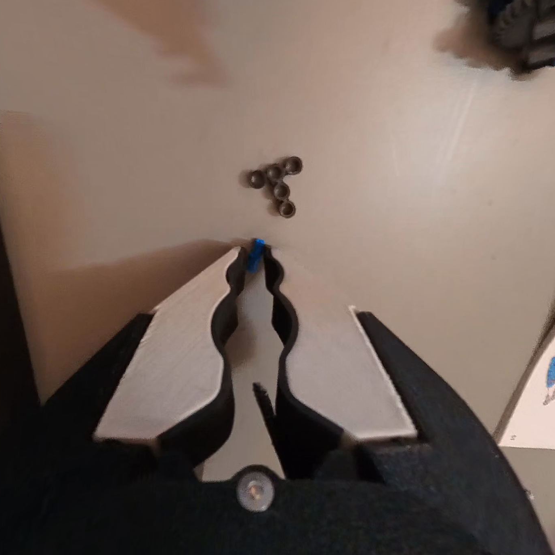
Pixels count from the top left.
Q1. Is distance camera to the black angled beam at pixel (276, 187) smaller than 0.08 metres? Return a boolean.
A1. false

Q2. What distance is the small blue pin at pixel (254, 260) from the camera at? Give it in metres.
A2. 0.154

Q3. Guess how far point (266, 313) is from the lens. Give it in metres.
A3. 0.167

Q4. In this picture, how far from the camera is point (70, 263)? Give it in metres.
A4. 0.148

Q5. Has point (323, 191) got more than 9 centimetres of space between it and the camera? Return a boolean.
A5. true

